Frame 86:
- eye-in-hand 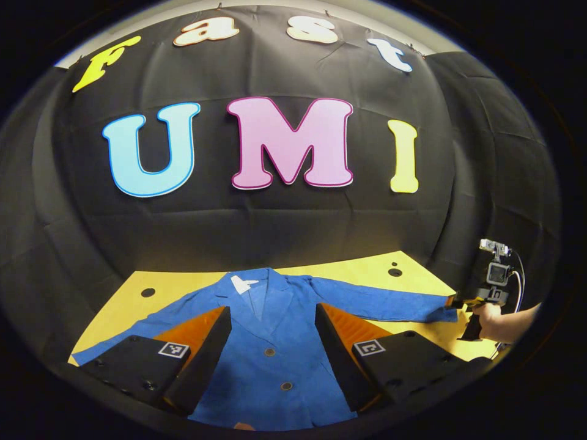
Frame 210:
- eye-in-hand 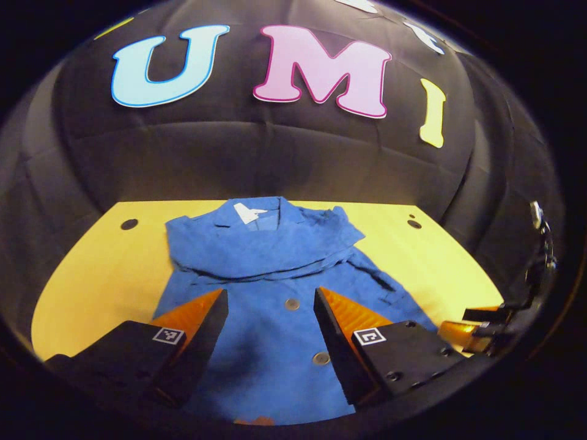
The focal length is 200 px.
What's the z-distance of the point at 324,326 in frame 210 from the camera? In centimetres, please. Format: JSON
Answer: {"value_cm": 10.6}
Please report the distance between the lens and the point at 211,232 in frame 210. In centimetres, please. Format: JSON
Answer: {"value_cm": 36.8}
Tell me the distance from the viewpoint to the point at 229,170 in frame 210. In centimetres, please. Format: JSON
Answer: {"value_cm": 47.4}
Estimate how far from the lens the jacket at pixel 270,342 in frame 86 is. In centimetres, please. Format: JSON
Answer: {"value_cm": 30.0}
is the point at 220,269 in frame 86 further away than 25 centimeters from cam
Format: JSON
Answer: {"value": true}
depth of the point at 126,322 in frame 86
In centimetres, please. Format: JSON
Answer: {"value_cm": 30.0}
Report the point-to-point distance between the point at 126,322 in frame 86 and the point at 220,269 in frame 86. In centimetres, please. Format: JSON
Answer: {"value_cm": 36.0}
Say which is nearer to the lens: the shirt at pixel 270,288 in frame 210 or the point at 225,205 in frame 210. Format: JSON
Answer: {"value": "shirt at pixel 270,288 in frame 210"}
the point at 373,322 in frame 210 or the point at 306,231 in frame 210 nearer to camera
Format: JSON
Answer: {"value": "point at 373,322 in frame 210"}
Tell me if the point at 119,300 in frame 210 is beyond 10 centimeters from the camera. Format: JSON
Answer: {"value": true}
